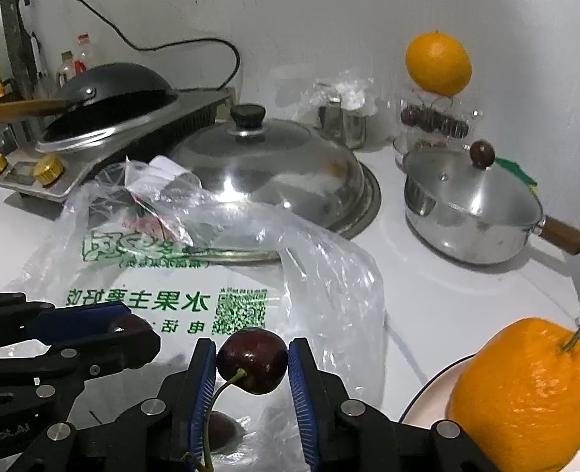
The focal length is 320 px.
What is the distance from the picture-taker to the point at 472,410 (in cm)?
11.6

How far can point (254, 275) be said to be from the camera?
276 mm

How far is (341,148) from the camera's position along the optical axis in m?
0.382

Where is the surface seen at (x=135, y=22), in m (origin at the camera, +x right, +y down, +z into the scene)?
(-0.358, -0.547, 0.595)

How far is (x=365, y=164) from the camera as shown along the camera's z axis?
470 millimetres

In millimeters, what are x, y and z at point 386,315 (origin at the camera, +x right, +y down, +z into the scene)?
(78, 61, 241)

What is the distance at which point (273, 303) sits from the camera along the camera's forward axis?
0.819 ft

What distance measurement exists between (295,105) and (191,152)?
33.2 centimetres

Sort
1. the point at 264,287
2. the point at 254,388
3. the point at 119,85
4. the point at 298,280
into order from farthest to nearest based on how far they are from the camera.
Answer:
1. the point at 119,85
2. the point at 264,287
3. the point at 298,280
4. the point at 254,388

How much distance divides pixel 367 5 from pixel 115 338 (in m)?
0.593

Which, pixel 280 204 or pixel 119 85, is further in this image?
pixel 119 85

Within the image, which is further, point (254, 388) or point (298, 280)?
point (298, 280)

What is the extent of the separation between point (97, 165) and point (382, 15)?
1.664ft

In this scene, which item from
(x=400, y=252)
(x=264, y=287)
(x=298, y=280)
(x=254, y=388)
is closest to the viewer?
(x=254, y=388)

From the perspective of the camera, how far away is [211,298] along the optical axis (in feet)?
0.831

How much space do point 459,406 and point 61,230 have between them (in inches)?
11.98

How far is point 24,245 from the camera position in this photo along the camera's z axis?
316 mm

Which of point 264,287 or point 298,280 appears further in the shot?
point 264,287

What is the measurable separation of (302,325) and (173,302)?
0.380 feet

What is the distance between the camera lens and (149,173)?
279mm

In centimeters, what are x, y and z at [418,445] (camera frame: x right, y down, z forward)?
(3.6, 5.3, 6.5)

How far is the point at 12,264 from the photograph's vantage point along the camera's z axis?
28.6 centimetres

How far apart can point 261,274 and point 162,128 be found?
28.0 centimetres
